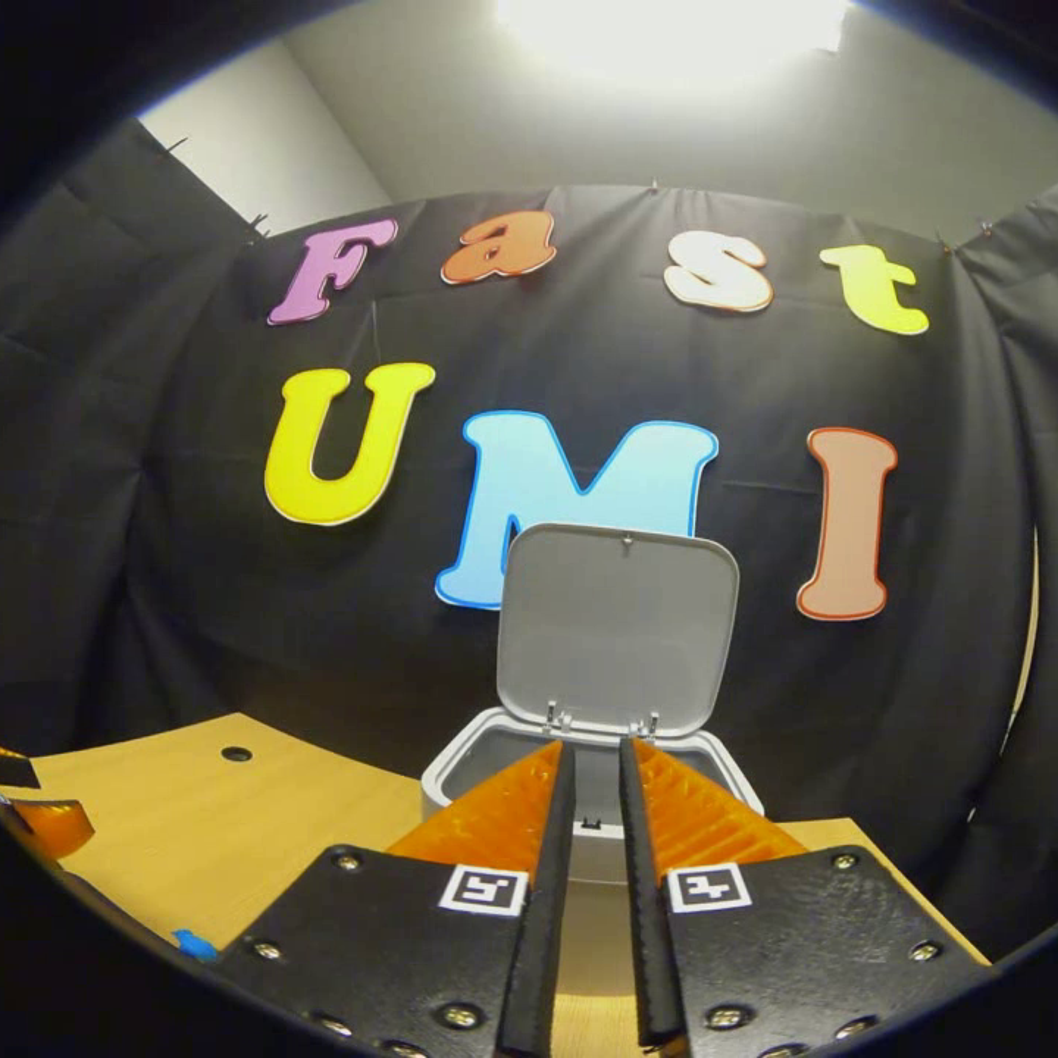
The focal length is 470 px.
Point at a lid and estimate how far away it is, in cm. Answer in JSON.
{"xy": [614, 592], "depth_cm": 37.4}
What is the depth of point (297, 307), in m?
0.692
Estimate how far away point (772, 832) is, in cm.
8.1
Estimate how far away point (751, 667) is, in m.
0.590
